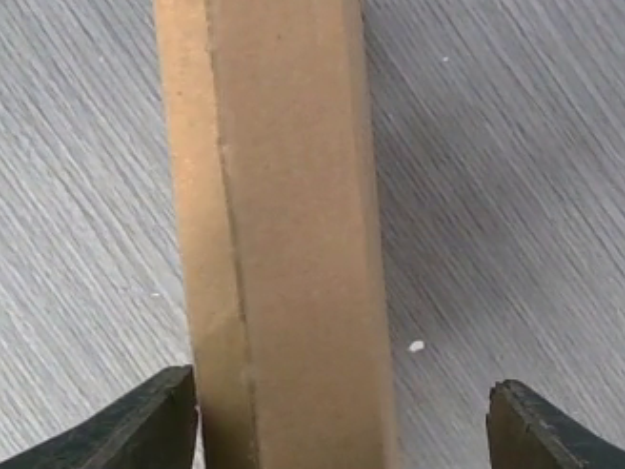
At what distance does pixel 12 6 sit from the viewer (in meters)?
0.263

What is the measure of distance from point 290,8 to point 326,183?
0.092 feet

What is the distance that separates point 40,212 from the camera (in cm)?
26.4

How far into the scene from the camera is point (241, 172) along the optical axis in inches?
4.78

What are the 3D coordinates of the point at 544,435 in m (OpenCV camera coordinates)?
(0.033, 0.029, 0.103)

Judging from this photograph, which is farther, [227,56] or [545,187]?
[545,187]

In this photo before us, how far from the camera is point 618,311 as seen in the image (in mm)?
245

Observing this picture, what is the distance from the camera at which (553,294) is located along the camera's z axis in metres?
0.247

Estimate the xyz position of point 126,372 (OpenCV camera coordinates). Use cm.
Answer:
(-6.5, 4.9, 26.2)

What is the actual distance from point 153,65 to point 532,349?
160mm

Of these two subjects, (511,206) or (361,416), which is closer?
(361,416)

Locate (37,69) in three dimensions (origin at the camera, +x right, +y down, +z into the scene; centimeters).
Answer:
(-9.3, -5.5, 26.3)

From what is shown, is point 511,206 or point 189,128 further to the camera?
point 511,206

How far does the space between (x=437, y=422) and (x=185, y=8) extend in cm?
17.6

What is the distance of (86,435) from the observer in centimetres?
10.5

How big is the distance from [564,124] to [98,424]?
18.9cm

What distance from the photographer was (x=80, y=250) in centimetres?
26.3

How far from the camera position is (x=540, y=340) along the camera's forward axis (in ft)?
0.813

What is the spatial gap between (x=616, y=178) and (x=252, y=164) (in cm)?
16.5

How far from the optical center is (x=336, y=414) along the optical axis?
12.5 centimetres
